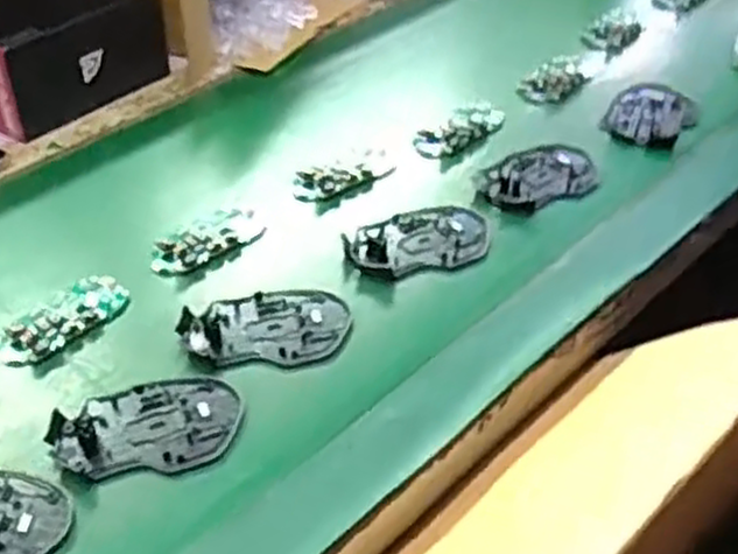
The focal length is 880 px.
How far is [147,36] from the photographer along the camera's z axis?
854mm

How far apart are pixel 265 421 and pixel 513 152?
374mm

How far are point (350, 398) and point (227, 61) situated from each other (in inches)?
19.17

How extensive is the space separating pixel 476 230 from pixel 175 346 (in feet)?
0.84

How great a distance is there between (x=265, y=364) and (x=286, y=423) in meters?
0.06

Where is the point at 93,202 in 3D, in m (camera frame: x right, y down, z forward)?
(-0.237, -0.065, 0.745)

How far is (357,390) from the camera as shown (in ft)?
1.84

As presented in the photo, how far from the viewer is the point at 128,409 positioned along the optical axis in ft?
1.76

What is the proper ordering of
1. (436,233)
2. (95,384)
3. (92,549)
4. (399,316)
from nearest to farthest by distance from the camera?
(92,549)
(95,384)
(399,316)
(436,233)

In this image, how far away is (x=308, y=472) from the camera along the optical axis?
504 mm

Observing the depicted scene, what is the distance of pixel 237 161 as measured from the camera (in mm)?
850

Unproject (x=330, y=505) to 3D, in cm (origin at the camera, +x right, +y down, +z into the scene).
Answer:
(-2.1, 12.7, 48.6)

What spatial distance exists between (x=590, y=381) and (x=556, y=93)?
0.36 metres

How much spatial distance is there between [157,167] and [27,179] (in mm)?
123

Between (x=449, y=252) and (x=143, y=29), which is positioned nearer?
(x=449, y=252)

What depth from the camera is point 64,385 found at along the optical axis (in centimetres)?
55.3

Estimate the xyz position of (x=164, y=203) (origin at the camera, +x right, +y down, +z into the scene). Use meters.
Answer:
(-0.179, -0.065, 0.768)

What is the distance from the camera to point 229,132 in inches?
34.07

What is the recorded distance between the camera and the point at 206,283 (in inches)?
25.28

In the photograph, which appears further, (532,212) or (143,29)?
(143,29)

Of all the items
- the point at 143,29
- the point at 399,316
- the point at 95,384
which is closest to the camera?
the point at 95,384

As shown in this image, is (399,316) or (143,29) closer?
(399,316)

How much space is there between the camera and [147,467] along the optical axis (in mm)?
505
